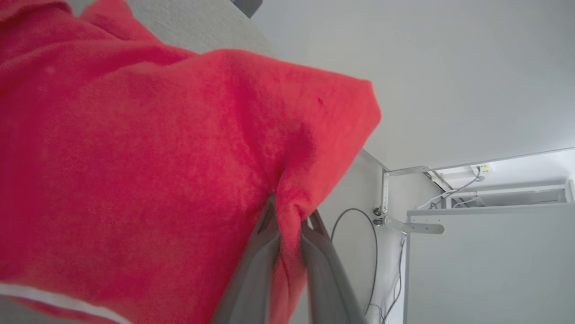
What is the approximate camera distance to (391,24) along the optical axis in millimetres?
408

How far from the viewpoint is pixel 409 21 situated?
15.70 inches

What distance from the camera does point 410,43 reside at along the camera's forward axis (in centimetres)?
43.8

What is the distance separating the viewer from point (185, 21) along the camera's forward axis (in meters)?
0.215

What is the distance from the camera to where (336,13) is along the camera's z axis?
0.404 metres

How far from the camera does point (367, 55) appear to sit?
46.7 cm

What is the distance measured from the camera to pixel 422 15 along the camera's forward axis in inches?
15.20

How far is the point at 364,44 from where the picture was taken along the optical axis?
450 millimetres
